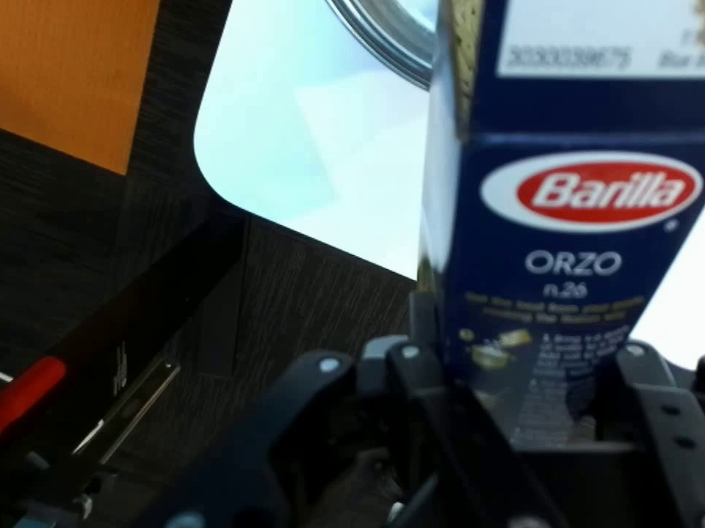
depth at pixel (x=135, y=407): 43.9 cm
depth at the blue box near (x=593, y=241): 7.9 cm
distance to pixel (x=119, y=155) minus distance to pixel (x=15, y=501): 69.3 cm
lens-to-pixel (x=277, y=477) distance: 9.1 cm
